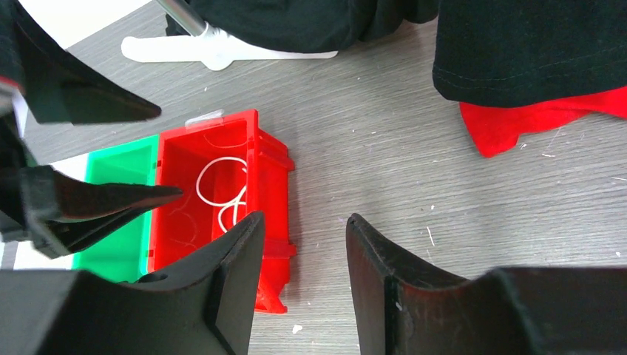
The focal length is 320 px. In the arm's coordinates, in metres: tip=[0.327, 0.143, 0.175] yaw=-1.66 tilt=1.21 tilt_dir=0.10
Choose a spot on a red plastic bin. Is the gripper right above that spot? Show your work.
Red plastic bin: pixel (229, 136)
Spot straight below the gripper: (384, 247)
Offset right in the image ≈ -0.133 m
Offset up in the image ≈ 0.110 m
Image right, in the arm's axes = (cos(yaw), sin(yaw)) = (cos(-1.66), sin(-1.66)) = (-0.089, -0.996)
Image up, in the arm's axes = (-sin(yaw), cos(yaw)) = (0.996, -0.089)
Move = offset right × image right + offset up × image up = -0.133 × (-0.089, -0.996) + 0.110 × (0.996, -0.089) = (0.121, 0.123) m
Goal = tip + move = (0.327, 0.143) + (0.121, 0.123) = (0.448, 0.266) m
Distance to move = √(0.121² + 0.123²) = 0.173 m
Lined up (within 0.02 m)? 0.173 ≥ 0.02, so no
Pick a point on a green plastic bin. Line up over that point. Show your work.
Green plastic bin: pixel (123, 163)
Spot straight below the gripper: (384, 247)
Offset right in the image ≈ -0.292 m
Offset up in the image ≈ 0.105 m
Image right, in the arm's axes = (cos(yaw), sin(yaw)) = (cos(-1.66), sin(-1.66)) = (-0.089, -0.996)
Image up, in the arm's axes = (-sin(yaw), cos(yaw)) = (0.996, -0.089)
Move = offset right × image right + offset up × image up = -0.292 × (-0.089, -0.996) + 0.105 × (0.996, -0.089) = (0.131, 0.281) m
Goal = tip + move = (0.327, 0.143) + (0.131, 0.281) = (0.458, 0.424) m
Distance to move = √(0.131² + 0.281²) = 0.310 m
Lined up before moving (within 0.02 m)? 0.310 ≥ 0.02, so no
